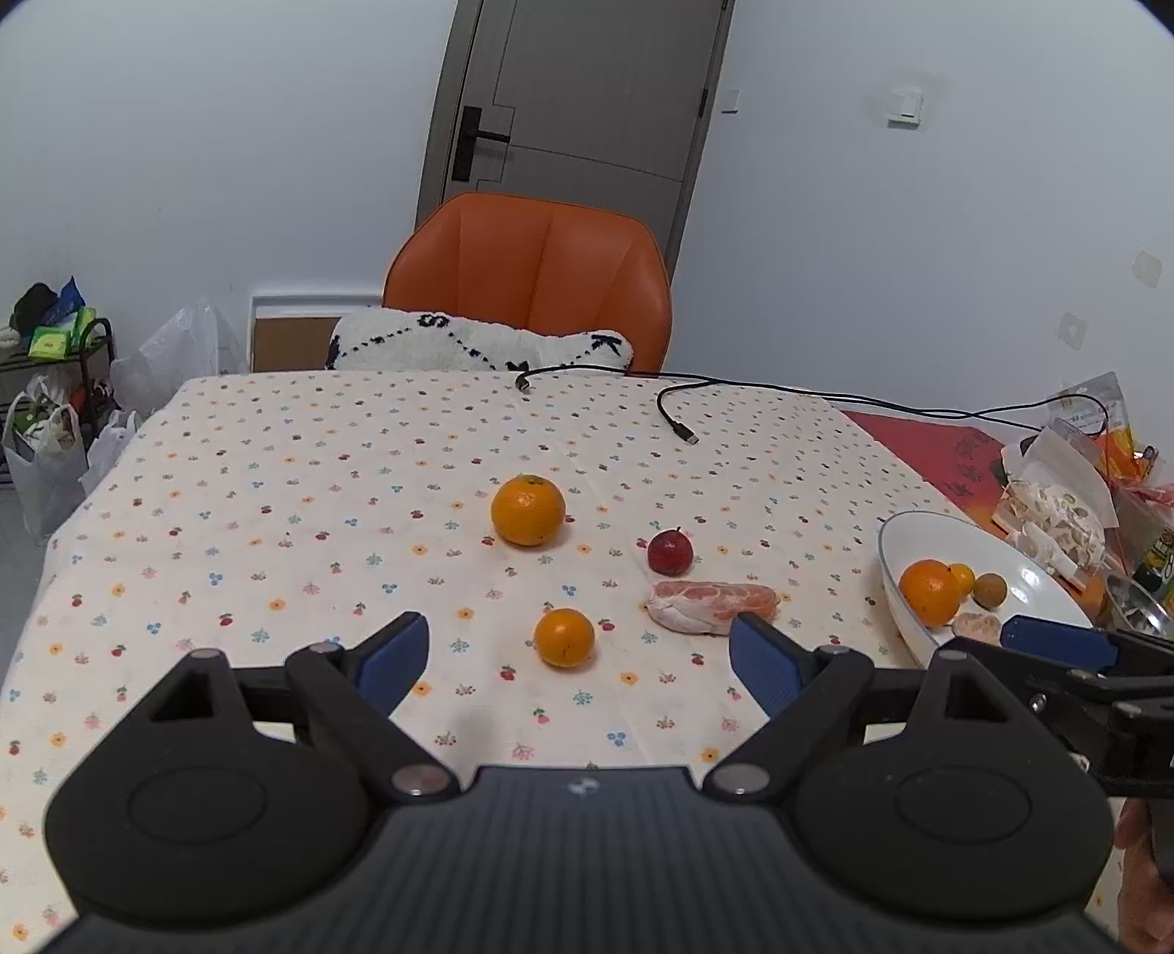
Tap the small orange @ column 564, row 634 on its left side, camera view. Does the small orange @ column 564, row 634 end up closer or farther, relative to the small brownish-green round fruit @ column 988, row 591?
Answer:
Closer
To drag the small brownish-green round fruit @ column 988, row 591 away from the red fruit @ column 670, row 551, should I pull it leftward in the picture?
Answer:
No
